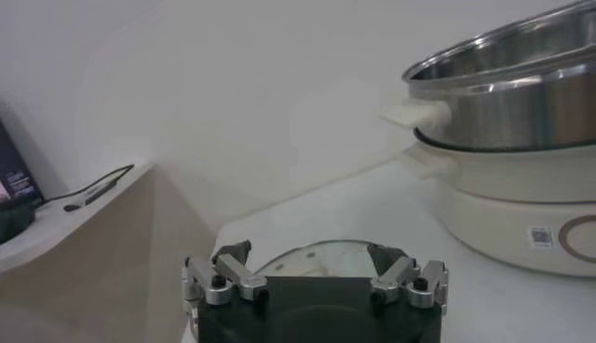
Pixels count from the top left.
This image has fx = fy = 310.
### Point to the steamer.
(507,140)

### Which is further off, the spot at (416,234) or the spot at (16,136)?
the spot at (16,136)

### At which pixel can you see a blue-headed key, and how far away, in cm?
no blue-headed key in this image

